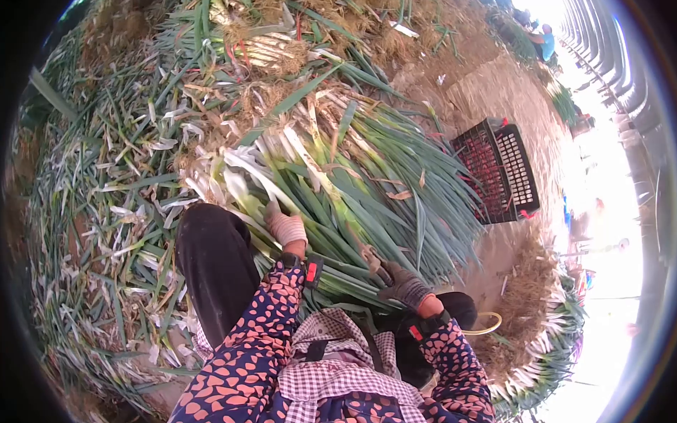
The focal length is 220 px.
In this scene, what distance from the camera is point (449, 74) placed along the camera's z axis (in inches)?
46.94

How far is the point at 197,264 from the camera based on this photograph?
278 millimetres

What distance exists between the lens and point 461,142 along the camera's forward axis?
996mm

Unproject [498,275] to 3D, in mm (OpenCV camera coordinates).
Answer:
(994, 399, 1059)

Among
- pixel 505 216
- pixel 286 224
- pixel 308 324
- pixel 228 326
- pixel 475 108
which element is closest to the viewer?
pixel 228 326

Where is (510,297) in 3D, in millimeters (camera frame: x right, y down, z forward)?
(1074, 536, 982)

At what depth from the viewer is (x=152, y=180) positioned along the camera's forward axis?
589 mm

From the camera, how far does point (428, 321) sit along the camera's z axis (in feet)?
1.315

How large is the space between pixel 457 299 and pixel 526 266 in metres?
1.080

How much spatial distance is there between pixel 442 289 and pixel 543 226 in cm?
144.2

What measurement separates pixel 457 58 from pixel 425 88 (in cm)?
76.6

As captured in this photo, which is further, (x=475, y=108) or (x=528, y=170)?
(x=475, y=108)

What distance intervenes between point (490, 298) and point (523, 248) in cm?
52.6

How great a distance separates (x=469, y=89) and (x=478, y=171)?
2.612 feet

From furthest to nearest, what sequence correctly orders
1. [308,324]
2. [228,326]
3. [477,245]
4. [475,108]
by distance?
[475,108]
[477,245]
[308,324]
[228,326]

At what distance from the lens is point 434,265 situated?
76.6 cm

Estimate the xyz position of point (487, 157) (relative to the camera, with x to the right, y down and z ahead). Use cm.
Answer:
(78.4, -28.1, 94.4)

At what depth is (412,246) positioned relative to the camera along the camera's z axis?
75.3 cm

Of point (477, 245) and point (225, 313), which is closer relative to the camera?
point (225, 313)

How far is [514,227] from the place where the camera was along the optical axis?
1145 millimetres

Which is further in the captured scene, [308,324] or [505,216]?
[505,216]

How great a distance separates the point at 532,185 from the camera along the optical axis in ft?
2.794

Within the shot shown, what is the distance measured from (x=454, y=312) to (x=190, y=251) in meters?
0.610
